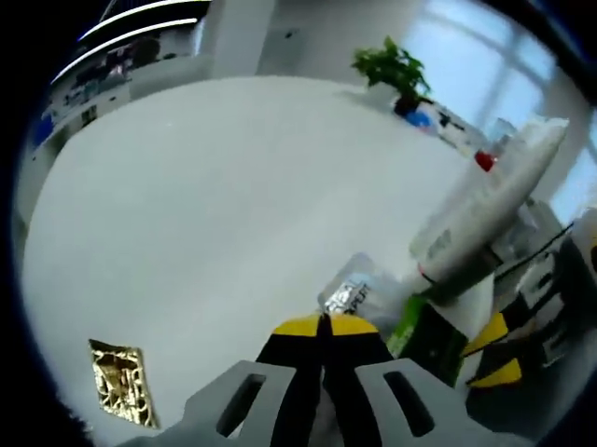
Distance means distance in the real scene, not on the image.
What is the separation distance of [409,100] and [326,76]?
1893mm

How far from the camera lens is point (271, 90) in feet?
1.780

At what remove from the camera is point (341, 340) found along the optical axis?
0.078 meters

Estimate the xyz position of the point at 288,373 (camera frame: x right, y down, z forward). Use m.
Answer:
(-0.010, 0.049, 0.054)

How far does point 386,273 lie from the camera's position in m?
0.171

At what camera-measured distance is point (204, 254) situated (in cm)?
14.2

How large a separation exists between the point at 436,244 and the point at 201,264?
182mm

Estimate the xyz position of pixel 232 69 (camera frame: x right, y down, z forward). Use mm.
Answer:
(-1052, -2004, 1695)

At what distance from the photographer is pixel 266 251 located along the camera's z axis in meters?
0.159

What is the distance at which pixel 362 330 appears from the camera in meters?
0.085

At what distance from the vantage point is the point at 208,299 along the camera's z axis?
12.1cm

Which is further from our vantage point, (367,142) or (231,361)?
(367,142)

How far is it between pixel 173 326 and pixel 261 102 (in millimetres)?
509

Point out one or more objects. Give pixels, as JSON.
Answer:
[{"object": "gold foil packet", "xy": [119, 382]}]

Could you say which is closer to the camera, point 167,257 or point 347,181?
point 167,257

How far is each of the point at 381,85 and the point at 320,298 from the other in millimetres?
929

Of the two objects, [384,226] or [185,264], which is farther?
[384,226]

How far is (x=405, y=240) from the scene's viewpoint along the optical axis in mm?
207
